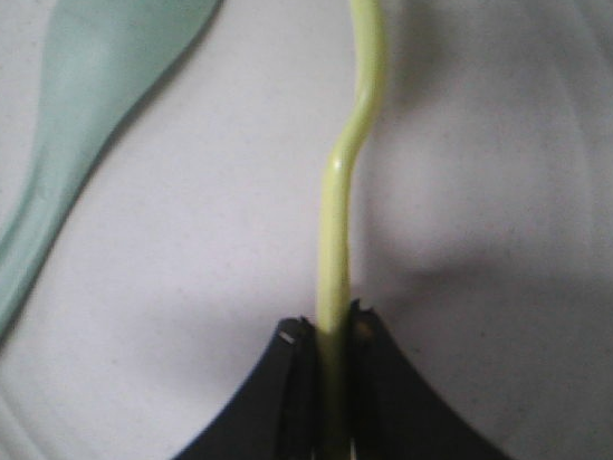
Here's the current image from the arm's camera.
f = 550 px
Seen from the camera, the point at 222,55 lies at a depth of 13.8 centimetres.
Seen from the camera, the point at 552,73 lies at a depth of 12.2 centimetres.
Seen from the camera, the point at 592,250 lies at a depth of 12.2 centimetres.
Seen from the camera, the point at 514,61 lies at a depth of 12.3 centimetres.
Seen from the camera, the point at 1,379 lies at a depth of 16.0 centimetres.
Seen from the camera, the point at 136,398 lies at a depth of 15.1 centimetres.
